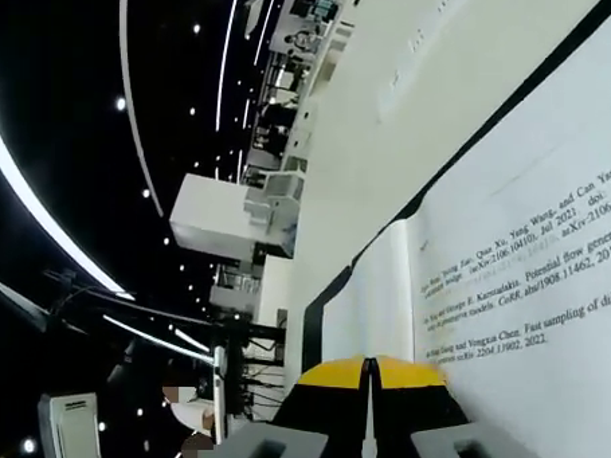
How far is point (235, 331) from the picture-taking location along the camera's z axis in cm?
59.5

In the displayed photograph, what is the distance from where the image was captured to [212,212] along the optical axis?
172.68 inches

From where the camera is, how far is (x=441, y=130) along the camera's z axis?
0.138 meters

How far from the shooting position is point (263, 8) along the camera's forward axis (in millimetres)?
4629

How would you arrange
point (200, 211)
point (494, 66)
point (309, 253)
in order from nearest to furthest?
point (494, 66), point (309, 253), point (200, 211)

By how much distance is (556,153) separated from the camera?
52mm

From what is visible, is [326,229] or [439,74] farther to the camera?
[326,229]

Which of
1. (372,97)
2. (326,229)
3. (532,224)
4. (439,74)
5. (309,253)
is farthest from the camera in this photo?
(309,253)

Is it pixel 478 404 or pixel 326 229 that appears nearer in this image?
pixel 478 404

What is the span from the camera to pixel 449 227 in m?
0.095

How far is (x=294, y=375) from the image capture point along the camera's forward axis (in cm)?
40.6

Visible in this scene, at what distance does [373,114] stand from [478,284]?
24.1 cm

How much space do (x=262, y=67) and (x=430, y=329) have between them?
248.71 inches

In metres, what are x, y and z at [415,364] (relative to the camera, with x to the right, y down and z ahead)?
(0.041, 0.053, 0.094)

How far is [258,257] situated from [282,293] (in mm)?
2803

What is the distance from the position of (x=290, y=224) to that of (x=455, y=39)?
3791 millimetres

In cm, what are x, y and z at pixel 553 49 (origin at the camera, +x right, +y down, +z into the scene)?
(8.6, -7.0, 5.7)

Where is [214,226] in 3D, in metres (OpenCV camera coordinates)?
(-1.439, -0.046, 4.287)

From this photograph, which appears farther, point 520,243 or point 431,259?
point 431,259

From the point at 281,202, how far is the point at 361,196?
328.2cm

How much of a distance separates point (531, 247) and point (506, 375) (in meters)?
0.036

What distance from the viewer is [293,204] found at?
346.3 cm

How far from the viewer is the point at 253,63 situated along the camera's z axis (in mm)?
5176
